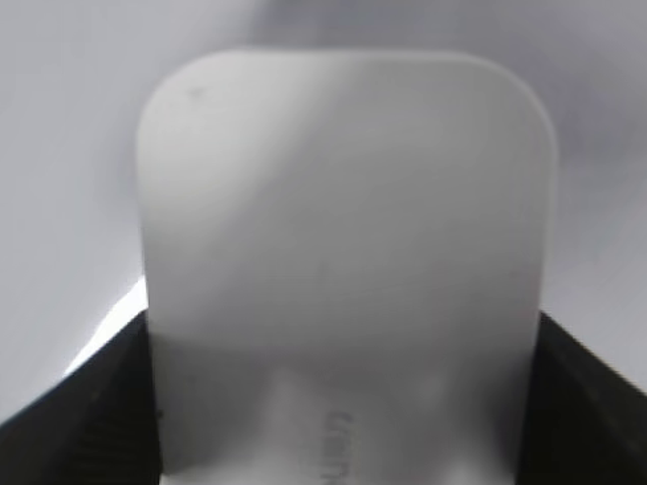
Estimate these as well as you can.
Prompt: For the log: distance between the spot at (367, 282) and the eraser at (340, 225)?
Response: ~10 millimeters

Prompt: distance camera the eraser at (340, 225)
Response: ~94 millimeters

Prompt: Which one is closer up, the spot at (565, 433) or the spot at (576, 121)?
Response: The spot at (565, 433)

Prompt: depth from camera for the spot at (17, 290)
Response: ~195 millimeters

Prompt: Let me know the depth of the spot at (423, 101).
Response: ~90 millimeters

